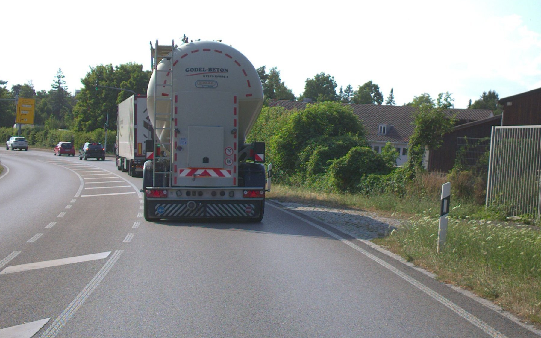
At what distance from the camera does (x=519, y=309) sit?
32.4ft

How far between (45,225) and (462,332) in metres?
12.8

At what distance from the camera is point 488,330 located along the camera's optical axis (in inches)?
349

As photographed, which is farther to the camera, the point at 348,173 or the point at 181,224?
the point at 348,173

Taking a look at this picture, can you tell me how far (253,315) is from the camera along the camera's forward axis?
9.52 metres

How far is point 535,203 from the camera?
86.6 ft

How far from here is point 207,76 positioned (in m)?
21.0

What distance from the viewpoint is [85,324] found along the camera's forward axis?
8.90m

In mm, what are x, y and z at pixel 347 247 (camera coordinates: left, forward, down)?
(-1226, 16402, 1246)

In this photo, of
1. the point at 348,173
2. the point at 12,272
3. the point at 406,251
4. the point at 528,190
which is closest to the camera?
the point at 12,272

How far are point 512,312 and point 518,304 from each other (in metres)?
0.34

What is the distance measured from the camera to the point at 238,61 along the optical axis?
21.2 m

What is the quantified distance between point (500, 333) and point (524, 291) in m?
1.98

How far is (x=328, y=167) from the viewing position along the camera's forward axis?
39754mm

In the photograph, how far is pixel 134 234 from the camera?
17.9 m

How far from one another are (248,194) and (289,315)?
1126 centimetres

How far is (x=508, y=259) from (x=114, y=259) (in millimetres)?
5314

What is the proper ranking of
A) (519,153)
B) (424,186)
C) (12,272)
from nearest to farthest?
(12,272), (519,153), (424,186)

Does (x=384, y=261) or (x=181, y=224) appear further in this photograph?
(x=181, y=224)

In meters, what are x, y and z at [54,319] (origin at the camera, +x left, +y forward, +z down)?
(1.92, 9.15, 1.33)

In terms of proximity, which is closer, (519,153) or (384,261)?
(384,261)

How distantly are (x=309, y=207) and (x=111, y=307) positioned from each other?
17790 millimetres

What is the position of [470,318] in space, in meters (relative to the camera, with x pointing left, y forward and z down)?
(-1.85, 9.53, 1.38)
